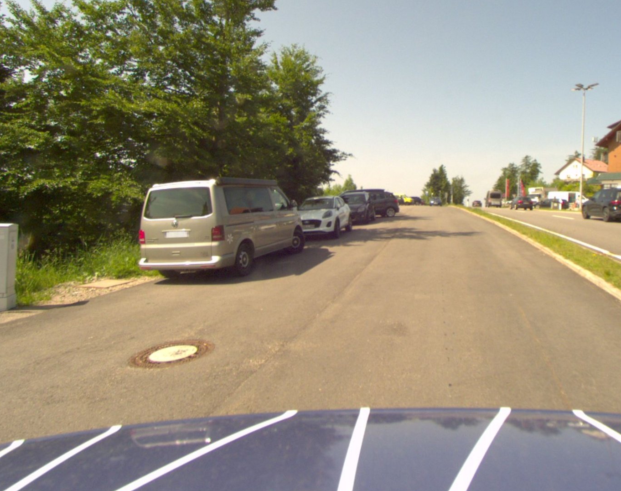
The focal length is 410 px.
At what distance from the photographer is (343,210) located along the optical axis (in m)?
16.3

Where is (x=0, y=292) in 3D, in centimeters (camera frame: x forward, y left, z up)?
(703, 455, -65)

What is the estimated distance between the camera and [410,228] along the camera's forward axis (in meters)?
17.3

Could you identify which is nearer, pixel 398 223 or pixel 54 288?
pixel 54 288

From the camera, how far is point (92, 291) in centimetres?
901

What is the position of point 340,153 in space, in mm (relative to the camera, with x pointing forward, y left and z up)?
(22765, -1783, 5132)

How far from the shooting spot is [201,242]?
7.95 metres

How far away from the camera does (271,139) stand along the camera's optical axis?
19693mm

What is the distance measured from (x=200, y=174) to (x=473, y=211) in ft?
74.9

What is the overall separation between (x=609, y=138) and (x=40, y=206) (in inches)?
3095

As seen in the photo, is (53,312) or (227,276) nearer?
(53,312)

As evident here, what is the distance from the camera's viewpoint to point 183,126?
11503 millimetres

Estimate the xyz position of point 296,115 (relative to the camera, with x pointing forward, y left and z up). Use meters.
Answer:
(21.62, 0.65, 6.85)

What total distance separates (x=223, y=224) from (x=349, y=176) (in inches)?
2376

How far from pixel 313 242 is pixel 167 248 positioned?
7.33m

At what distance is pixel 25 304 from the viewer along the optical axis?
7.87 meters

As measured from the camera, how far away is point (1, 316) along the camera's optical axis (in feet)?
23.2

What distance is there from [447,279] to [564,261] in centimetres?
293

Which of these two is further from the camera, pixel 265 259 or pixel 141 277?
pixel 265 259

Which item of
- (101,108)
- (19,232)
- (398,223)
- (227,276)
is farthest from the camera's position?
(398,223)

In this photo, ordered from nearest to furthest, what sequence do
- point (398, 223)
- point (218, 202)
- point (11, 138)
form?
point (218, 202) → point (11, 138) → point (398, 223)

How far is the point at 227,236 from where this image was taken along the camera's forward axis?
26.7 ft

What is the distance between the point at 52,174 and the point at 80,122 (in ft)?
6.84
